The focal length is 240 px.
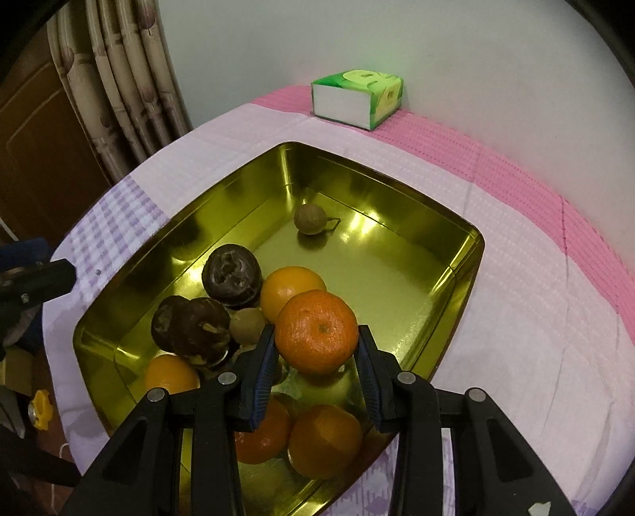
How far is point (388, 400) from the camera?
0.07 meters

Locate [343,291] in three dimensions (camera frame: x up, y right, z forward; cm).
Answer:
(-1.5, 1.9, 16.3)

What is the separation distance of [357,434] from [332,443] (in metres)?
0.01

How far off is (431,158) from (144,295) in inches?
12.79

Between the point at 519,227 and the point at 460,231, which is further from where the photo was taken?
the point at 519,227

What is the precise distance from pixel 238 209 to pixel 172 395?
0.15 meters

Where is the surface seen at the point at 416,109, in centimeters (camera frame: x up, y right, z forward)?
(26.6, 16.8, 31.9)

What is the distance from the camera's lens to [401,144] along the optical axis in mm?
268

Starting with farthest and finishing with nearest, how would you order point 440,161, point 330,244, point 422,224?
point 440,161 → point 330,244 → point 422,224

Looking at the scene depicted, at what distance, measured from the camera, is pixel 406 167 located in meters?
0.24

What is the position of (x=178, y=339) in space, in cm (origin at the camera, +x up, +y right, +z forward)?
(-3.8, -7.3, 11.3)

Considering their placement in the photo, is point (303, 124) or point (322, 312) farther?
point (303, 124)

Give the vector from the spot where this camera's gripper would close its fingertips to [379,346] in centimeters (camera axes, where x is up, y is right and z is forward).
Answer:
(-1.1, 3.9, 1.3)

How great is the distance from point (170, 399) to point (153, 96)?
108.3 cm

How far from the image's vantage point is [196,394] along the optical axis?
72 millimetres

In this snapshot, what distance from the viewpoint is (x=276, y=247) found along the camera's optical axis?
0.18 metres

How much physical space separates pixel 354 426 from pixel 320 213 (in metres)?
0.14

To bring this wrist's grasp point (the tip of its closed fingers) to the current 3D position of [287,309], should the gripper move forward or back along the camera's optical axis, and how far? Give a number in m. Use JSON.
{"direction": "back", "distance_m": 0.020}

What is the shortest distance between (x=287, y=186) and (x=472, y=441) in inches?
8.85

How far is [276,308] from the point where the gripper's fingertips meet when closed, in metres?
0.03

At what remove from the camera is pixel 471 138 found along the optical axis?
0.940ft

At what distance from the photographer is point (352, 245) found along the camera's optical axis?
0.18 metres

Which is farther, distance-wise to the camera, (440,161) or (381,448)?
(440,161)

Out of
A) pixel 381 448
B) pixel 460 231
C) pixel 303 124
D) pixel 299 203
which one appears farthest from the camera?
pixel 303 124

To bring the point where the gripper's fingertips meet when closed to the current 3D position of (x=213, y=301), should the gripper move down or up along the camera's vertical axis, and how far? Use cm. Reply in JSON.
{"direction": "up", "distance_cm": 1.8}

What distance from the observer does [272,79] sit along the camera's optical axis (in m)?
0.44

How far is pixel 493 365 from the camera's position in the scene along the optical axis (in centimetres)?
12.7
